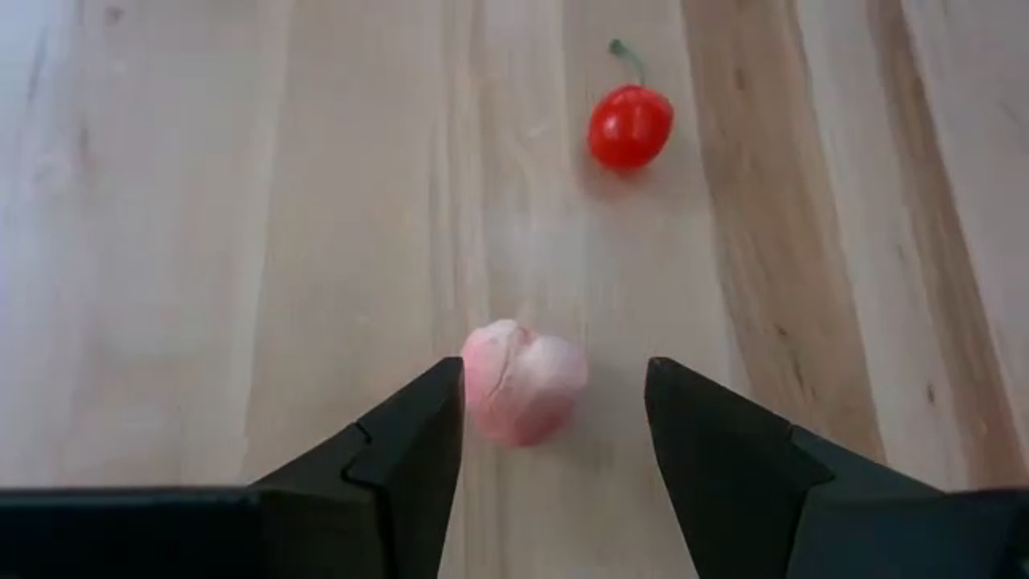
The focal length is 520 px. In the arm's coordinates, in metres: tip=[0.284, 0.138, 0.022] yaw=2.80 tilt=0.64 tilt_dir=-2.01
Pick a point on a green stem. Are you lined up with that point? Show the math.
Green stem: pixel (616, 47)
Going straight down, the gripper lands at: (558, 390)
Offset right in the picture ≈ 0.027 m
Offset up in the picture ≈ 0.122 m
Picture right, in the arm's axes = (cos(yaw), sin(yaw)) = (cos(2.80), sin(2.80)) = (-0.942, 0.335)
Picture up, in the arm's axes = (-sin(yaw), cos(yaw)) = (-0.335, -0.942)
Move = offset right × picture right + offset up × picture up = 0.027 × (-0.942, 0.335) + 0.122 × (-0.335, -0.942) = (-0.066, -0.106) m
Goal = tip + move = (0.284, 0.138) + (-0.066, -0.106) = (0.218, 0.032) m
Length of the move = √((-0.066)² + (-0.106)²) = 0.125 m
Lined up (within 0.02 m)? 0.125 ≥ 0.02, so no
